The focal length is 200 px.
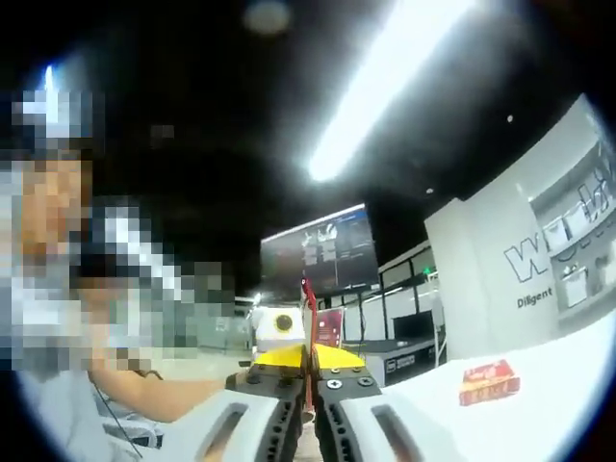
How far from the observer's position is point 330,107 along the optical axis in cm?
151.1

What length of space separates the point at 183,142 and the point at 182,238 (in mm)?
2129

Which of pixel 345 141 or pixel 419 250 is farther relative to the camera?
pixel 419 250

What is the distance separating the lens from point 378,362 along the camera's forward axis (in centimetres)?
198.8

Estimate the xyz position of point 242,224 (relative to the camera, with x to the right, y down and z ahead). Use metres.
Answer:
(-1.065, -0.382, 3.107)

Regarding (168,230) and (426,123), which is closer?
(426,123)

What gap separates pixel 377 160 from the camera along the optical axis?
2043 millimetres

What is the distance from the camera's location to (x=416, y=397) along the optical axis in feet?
1.617

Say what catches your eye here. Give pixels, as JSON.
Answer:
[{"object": "red packet", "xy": [487, 381]}]

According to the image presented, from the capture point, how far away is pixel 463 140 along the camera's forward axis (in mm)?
1537

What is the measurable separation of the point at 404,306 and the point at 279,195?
11.106 ft

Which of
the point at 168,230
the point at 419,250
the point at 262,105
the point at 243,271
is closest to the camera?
the point at 262,105

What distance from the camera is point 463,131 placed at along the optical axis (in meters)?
1.440

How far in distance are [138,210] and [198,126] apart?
205.1 cm

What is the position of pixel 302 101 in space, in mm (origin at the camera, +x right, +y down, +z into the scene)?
(-56, -1305, 1460)

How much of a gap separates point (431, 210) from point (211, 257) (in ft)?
14.006

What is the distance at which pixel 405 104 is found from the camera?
4.517 feet

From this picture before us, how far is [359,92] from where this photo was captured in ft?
3.854
